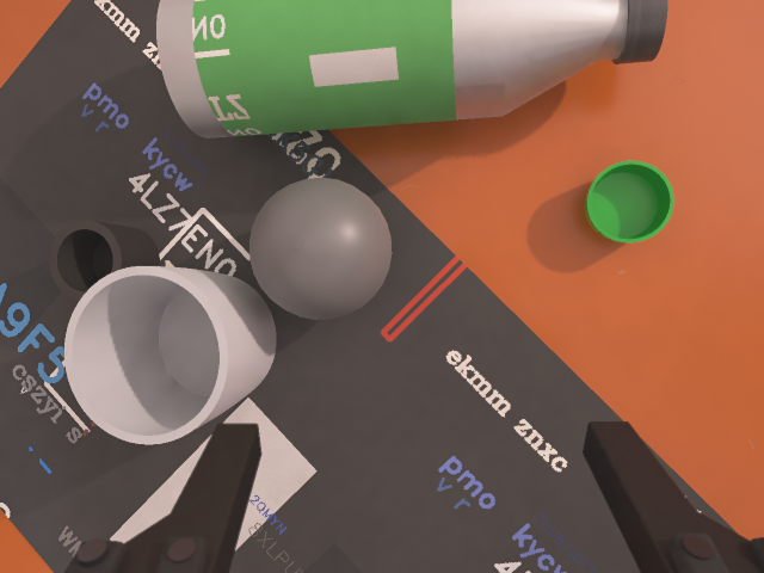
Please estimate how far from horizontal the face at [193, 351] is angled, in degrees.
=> 0
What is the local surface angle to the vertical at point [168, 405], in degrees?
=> 3
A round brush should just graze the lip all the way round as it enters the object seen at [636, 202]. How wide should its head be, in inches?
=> 1.2
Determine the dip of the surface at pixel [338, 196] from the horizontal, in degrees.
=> 52
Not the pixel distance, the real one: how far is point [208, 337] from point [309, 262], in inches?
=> 3.9
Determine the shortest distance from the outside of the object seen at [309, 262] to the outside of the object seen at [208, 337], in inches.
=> 0.5
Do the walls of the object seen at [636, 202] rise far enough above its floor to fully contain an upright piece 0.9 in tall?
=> Nope
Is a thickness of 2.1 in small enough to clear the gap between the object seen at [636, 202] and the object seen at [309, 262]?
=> Yep
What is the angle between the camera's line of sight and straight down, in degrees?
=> 9
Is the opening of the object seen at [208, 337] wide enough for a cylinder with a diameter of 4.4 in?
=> Nope
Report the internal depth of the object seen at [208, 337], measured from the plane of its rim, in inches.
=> 2.3
